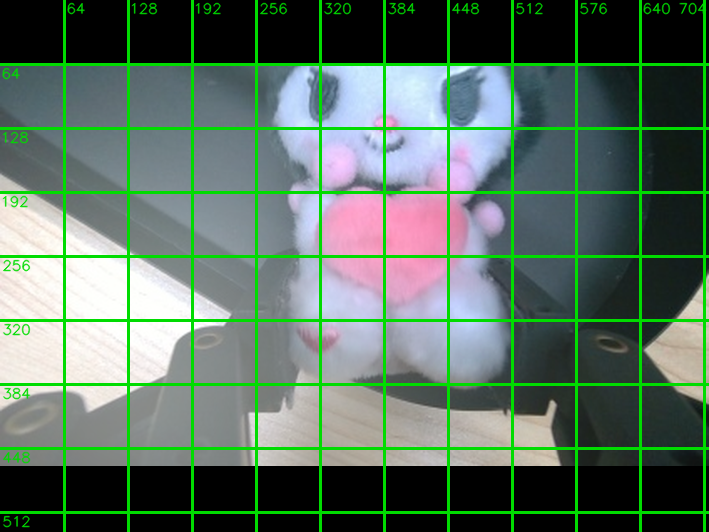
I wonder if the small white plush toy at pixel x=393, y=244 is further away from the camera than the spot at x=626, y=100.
No
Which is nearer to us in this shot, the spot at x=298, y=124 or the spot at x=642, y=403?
The spot at x=642, y=403
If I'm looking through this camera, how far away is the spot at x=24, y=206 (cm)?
13 centimetres
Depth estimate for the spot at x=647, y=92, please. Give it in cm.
13 centimetres
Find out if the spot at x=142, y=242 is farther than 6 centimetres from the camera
Yes
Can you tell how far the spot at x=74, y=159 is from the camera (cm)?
13 centimetres
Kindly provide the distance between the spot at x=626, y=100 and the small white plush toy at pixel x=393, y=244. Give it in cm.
13 centimetres
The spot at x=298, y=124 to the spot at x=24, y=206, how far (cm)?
12 centimetres
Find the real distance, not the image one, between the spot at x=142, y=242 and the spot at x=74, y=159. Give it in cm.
5 centimetres
